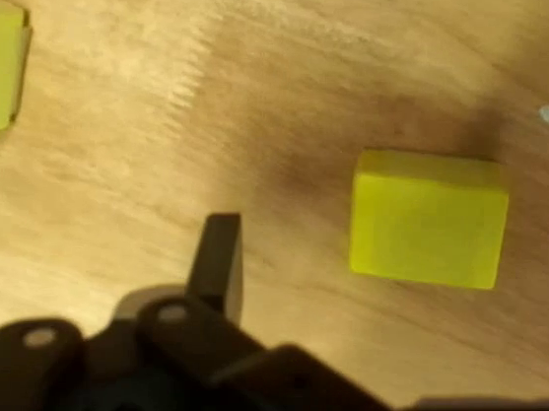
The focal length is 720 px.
- the yellow block located at (430, 227) camera distance: 7 inches.
